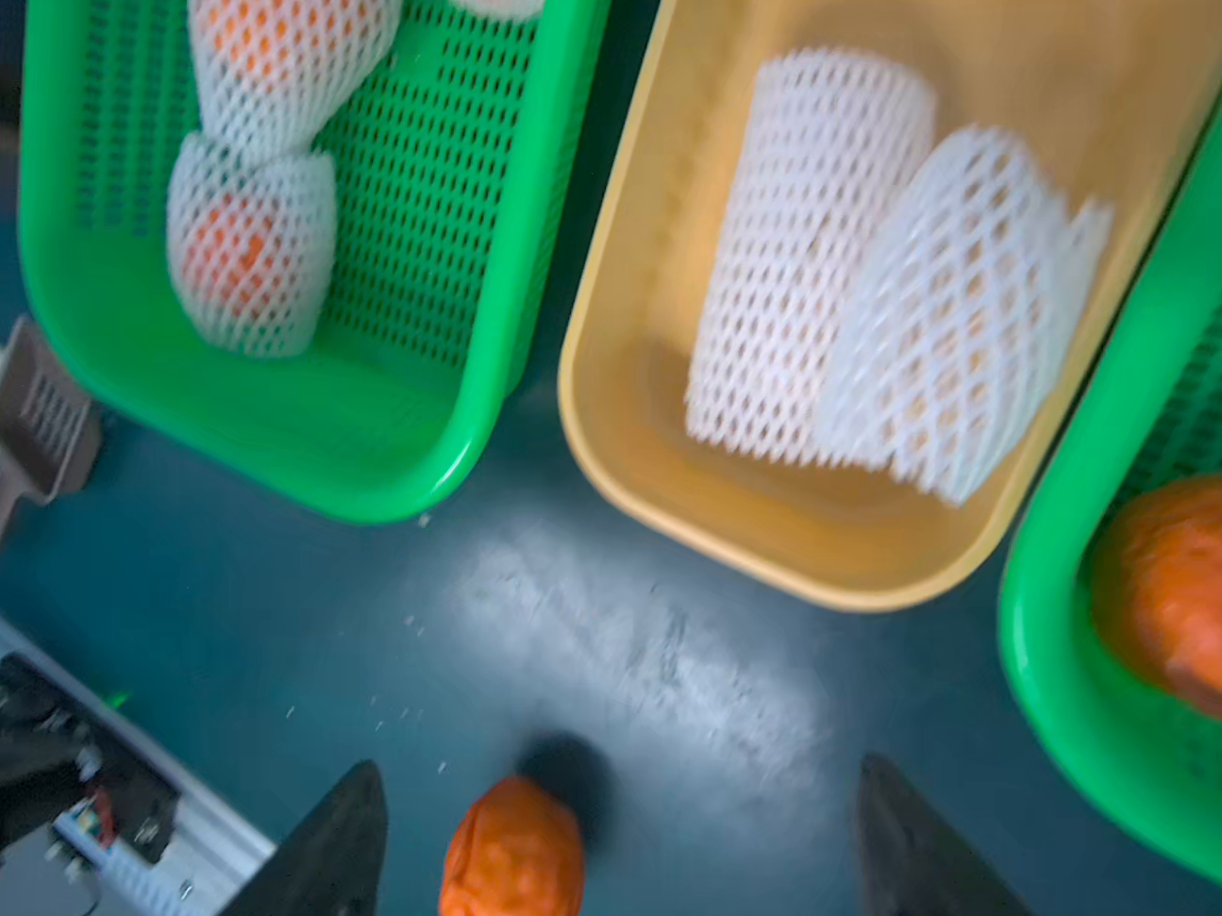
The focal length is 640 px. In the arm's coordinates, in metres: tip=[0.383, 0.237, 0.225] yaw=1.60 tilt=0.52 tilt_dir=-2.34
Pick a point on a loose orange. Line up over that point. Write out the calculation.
Loose orange: at (510, 872)
Where the gripper would land: (756, 555)
Error right in the image ≈ -0.110 m
Error up in the image ≈ -0.155 m
Image right, in the arm's axes = (cos(yaw), sin(yaw)) = (cos(1.60), sin(1.60)) = (-0.029, 1.000)
Image up, in the arm's axes = (-sin(yaw), cos(yaw)) = (-1.000, -0.029)
Move = error right × image right + error up × image up = -0.110 × (-0.029, 1.000) + (-0.155) × (-1.000, -0.029) = (0.158, -0.106) m
Target = tip + move = (0.383, 0.237) + (0.158, -0.106) = (0.541, 0.131) m
Distance to move = √(0.158² + (-0.106)²) = 0.190 m
Lined up already (within 0.02 m)? 0.190 ≥ 0.02, so no
